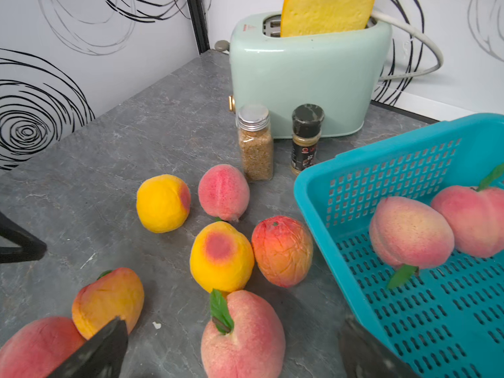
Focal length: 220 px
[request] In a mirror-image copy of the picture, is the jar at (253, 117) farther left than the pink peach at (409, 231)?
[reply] no
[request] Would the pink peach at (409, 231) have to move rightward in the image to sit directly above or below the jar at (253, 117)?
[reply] no
